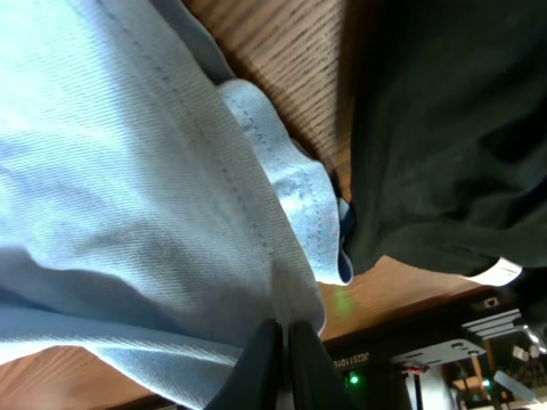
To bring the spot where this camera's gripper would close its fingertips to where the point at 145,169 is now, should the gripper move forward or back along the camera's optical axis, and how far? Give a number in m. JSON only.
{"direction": "forward", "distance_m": 0.025}

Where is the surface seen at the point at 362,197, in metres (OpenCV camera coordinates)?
(0.035, -0.003, 0.143)

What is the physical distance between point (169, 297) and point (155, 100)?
0.07 metres

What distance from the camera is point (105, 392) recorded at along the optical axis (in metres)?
0.47

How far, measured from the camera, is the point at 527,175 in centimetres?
13.5

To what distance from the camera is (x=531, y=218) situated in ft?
0.54

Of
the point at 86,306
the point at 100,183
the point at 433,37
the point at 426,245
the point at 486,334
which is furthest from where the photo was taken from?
the point at 486,334

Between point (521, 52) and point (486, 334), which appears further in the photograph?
point (486, 334)

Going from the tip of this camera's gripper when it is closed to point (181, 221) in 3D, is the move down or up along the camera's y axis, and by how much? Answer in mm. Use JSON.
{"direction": "up", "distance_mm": 29}

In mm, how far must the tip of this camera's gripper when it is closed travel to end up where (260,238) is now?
33

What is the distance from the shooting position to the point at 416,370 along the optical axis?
1.034 feet

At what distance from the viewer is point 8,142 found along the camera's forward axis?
4.95 inches

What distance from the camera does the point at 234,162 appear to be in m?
0.11

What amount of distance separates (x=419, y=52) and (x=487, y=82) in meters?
0.03

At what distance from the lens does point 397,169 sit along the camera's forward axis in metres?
0.14

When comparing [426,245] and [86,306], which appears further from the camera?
[426,245]

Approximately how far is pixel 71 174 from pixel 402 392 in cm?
30.8

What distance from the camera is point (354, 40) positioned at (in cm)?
10.7

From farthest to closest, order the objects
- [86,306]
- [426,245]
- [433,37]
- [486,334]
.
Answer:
[486,334] → [426,245] → [86,306] → [433,37]

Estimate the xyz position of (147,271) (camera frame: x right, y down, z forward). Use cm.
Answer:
(-4.5, 2.4, 13.4)

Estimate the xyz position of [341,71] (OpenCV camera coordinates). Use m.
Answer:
(0.021, -0.042, 0.115)

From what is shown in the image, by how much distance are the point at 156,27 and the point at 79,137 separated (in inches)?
1.81

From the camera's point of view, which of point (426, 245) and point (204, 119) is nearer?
point (204, 119)

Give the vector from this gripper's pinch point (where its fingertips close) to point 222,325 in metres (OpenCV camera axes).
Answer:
(-0.020, 0.008, 0.036)

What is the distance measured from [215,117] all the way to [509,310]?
254mm

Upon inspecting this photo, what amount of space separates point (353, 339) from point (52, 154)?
27.8cm

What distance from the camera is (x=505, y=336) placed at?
29.2 centimetres
